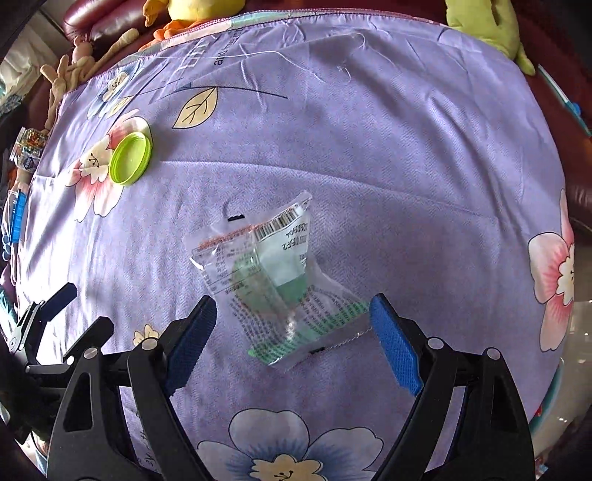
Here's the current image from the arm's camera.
<question>Need depth of the spot at pixel (408, 248) from the camera.
[A] 0.135 m [B] 0.440 m [C] 0.244 m</question>
<answer>A</answer>
<question>How far does the camera sit from the spot at pixel (471, 242)?
[A] 0.127 m [B] 0.070 m [C] 0.039 m [D] 0.022 m</question>
<answer>A</answer>
<question>How far away does the spot at pixel (349, 305) sit from the point where this was shot?
[A] 0.551 m [B] 0.132 m [C] 0.270 m</question>
<answer>B</answer>
